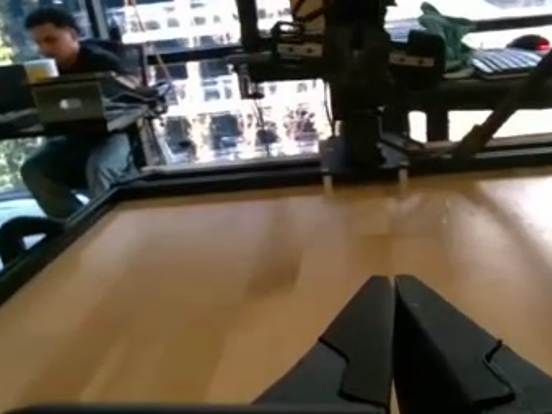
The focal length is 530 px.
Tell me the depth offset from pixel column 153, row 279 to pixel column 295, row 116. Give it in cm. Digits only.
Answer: 256.9
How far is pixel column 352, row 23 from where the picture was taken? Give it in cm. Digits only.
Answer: 56.9
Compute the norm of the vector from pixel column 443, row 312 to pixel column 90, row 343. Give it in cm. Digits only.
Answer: 42.4
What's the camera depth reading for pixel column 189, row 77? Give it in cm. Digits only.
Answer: 319.6
